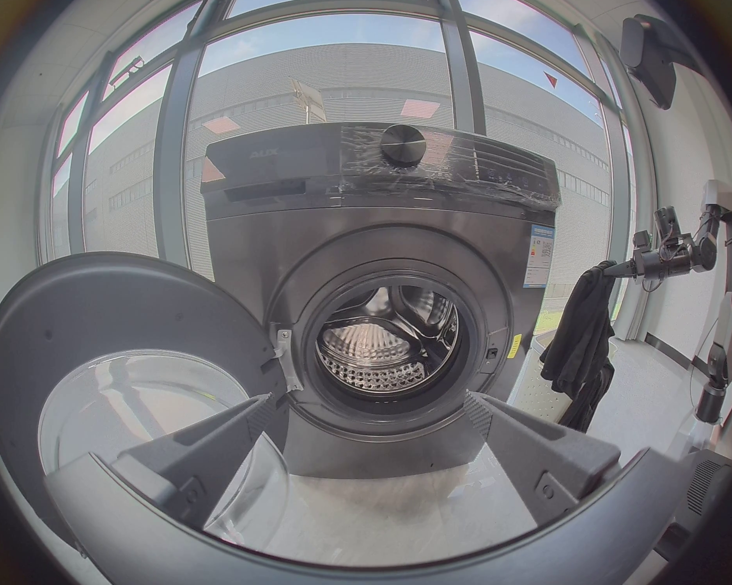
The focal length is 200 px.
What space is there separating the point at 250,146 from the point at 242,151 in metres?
0.013

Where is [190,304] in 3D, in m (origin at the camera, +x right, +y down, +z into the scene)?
(-0.180, 0.012, 0.168)

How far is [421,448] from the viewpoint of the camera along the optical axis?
43.1 cm

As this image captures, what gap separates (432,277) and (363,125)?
243 mm

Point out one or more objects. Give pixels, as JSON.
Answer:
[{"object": "open door", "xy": [124, 362]}]

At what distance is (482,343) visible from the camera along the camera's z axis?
35.1 cm

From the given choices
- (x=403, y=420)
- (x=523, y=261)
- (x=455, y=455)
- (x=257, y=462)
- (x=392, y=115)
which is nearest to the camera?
(x=257, y=462)

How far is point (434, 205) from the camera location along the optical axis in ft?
0.858

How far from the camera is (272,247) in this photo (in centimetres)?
27.4

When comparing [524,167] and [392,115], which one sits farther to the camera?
[392,115]

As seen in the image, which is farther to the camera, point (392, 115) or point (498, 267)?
point (392, 115)

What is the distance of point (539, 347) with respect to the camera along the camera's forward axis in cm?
54.4

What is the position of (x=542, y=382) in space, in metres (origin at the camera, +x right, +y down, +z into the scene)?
(0.584, 0.297, 0.506)

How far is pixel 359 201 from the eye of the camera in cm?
25.7

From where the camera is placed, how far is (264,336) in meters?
0.269

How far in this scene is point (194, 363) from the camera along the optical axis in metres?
0.173

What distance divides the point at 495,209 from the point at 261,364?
16.31 inches

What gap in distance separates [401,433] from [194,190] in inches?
55.02
